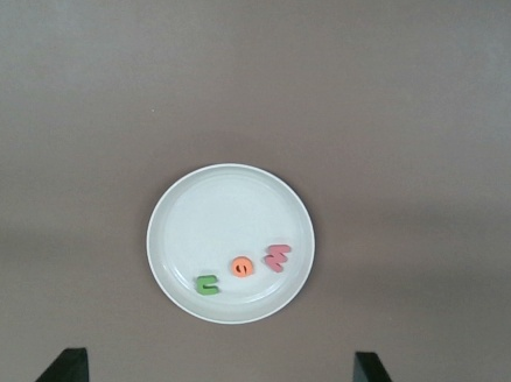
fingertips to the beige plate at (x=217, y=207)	Left: 3.0 centimeters / up: 0.3 centimeters / forward: 38.2 centimeters.
